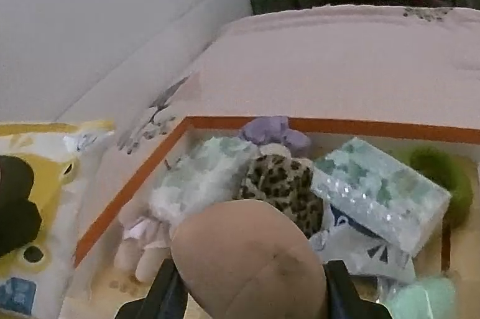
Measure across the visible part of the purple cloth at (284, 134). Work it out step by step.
Physical size: about 5.7 cm
Edges: (247, 123), (310, 142)
Apparent size = sqrt((310 - 247)^2 + (142 - 123)^2) = 66 px
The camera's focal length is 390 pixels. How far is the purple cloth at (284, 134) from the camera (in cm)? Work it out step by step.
Depth = focal length * physical size / apparent size = 390 * 5.7 / 66 = 33.7 cm
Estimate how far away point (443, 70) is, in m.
0.455
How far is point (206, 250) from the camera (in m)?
0.104
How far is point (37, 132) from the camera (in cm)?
17.1
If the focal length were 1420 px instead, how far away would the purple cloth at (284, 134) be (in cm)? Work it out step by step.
Depth = focal length * physical size / apparent size = 1420 * 5.7 / 66 = 122.6 cm
